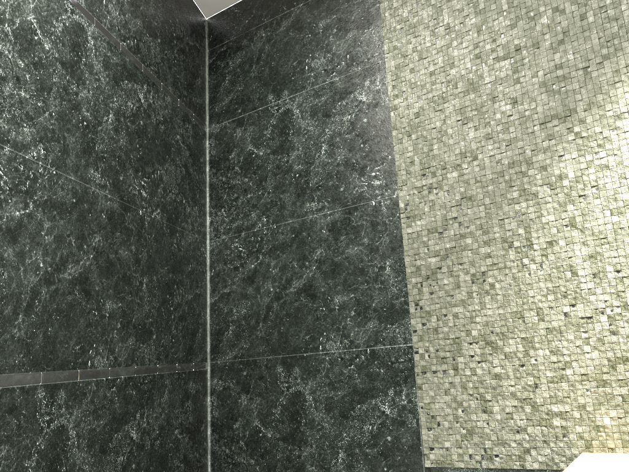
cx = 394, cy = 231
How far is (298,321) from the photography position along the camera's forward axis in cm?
216

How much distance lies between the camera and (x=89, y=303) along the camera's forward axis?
5.23 feet

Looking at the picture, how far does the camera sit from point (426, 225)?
75.7 inches

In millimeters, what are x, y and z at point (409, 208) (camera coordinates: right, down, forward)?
(53, -88, 1971)

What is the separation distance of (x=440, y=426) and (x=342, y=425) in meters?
0.40

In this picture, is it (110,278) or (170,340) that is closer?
(110,278)

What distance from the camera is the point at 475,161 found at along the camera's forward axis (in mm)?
1863

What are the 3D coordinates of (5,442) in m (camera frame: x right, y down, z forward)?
(-0.90, 0.49, 1.24)

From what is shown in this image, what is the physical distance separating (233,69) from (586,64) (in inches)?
65.8

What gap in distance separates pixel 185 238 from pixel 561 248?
1532mm

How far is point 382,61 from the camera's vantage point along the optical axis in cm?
214

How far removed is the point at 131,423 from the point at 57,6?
1305 mm

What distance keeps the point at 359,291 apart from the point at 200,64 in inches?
57.1

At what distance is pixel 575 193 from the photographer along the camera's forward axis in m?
1.67

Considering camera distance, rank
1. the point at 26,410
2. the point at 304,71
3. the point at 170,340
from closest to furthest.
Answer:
the point at 26,410, the point at 170,340, the point at 304,71

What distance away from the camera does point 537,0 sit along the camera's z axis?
1832 mm

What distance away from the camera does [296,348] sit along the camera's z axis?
84.4 inches

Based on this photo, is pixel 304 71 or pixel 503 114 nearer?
pixel 503 114

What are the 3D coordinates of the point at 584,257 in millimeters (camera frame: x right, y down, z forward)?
(575, 78, 1628)

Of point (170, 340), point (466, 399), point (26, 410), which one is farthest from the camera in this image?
point (170, 340)

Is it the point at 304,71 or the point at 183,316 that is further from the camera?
the point at 304,71

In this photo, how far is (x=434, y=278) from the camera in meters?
1.88

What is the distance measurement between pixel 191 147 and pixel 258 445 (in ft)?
4.35
